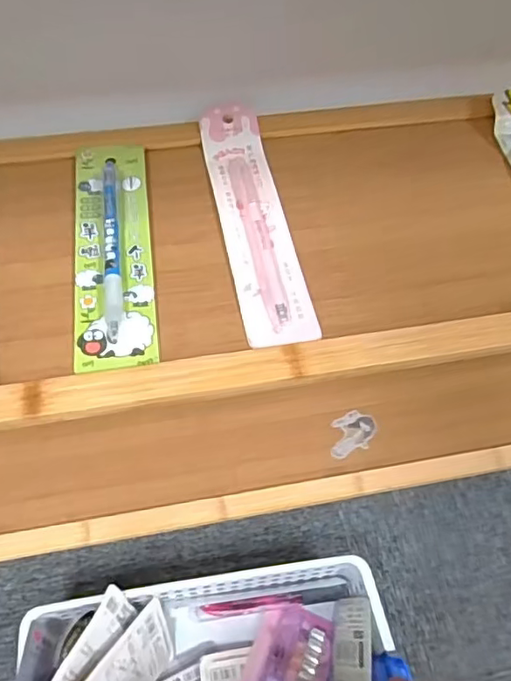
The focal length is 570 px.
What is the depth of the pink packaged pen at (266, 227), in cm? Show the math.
Edge pixels: (215, 109), (287, 345)
Real size across the view ≈ 16.7 cm
Apparent size = √((287 − 215)² + (345 − 109)²) = 247 px
Distance = focal length × real size ÷ apparent size = 570 × 16.7 ÷ 247 = 38.5 cm
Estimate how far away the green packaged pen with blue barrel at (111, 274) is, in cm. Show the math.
Edge pixels: (102, 148), (116, 369)
Real size across the view ≈ 14.3 cm
Apparent size = √((116 − 102)² + (369 − 148)²) = 221 px
Distance = focal length × real size ÷ apparent size = 570 × 14.3 ÷ 221 = 36.9 cm
